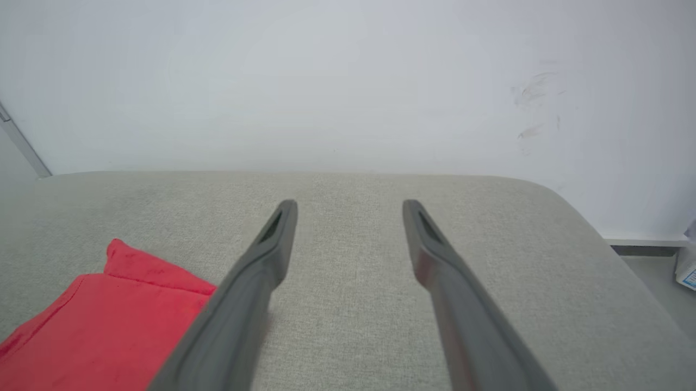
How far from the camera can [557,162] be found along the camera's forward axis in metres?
0.606

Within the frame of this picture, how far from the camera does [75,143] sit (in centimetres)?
75.1

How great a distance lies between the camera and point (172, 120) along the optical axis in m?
0.666

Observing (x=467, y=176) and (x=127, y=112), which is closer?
(x=467, y=176)

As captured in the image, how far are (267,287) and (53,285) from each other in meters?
0.391

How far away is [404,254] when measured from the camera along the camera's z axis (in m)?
0.308

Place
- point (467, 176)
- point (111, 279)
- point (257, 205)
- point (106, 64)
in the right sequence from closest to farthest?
point (111, 279) < point (257, 205) < point (467, 176) < point (106, 64)

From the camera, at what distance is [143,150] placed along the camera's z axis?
0.731 m

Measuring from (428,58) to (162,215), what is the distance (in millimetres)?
548

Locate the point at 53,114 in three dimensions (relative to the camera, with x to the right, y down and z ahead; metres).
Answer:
(-0.835, -0.220, 0.705)

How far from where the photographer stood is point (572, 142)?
22.63 inches

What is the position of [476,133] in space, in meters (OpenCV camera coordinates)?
(0.293, -0.131, 0.595)

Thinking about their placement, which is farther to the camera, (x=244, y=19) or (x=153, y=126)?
(x=153, y=126)

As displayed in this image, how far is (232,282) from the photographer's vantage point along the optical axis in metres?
0.070

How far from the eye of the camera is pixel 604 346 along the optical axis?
220 millimetres

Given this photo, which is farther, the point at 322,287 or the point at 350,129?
the point at 350,129

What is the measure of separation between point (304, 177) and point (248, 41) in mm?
321

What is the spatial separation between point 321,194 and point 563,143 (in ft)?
1.844

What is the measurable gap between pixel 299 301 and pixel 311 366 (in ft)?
0.200

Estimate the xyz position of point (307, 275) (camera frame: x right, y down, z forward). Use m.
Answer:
(-0.043, 0.091, 0.287)

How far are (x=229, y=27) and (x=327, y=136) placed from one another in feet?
0.979

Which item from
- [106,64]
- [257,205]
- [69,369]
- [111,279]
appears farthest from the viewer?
[106,64]

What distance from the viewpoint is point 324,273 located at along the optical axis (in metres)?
0.288
